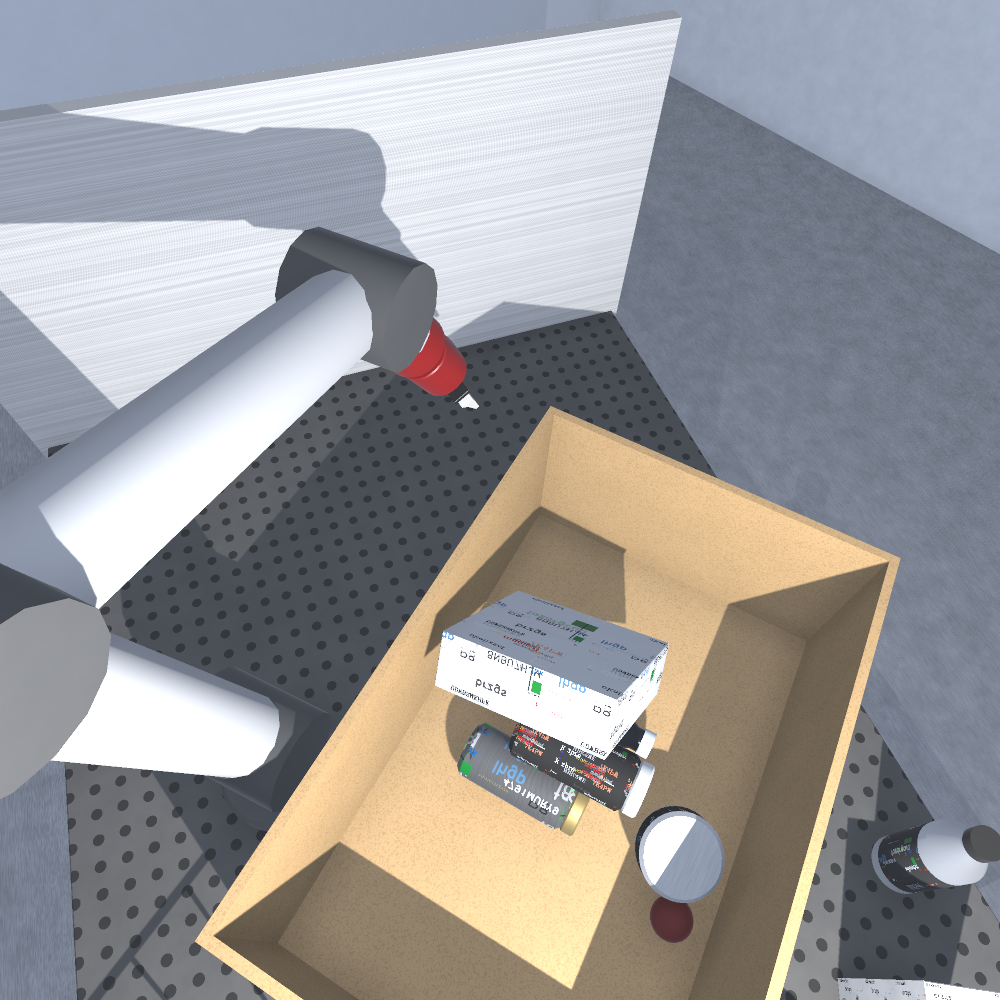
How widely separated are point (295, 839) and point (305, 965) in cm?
16.9

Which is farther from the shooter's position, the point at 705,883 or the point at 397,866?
the point at 397,866

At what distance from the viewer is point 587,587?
3.134ft

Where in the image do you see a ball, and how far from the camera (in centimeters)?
[671, 920], 71.7 centimeters

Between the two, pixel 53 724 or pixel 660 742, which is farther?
pixel 660 742

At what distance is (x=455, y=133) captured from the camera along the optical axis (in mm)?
879

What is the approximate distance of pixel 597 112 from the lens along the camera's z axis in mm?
924

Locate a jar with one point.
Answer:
(519, 781)

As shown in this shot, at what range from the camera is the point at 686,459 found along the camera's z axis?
107.7cm

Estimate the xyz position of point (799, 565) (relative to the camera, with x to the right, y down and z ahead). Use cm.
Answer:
(33.6, 7.4, 81.8)

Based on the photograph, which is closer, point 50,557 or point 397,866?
point 50,557

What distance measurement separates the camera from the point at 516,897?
76.0 centimetres

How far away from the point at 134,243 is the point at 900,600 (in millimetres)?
1795

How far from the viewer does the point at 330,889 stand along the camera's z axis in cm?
75.8

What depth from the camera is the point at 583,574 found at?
96.5 centimetres

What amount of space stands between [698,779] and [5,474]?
1912 mm

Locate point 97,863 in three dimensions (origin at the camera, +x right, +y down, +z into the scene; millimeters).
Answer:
(-423, 382, 767)

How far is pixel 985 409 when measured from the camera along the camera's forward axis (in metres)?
2.151

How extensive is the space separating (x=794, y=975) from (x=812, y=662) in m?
0.319
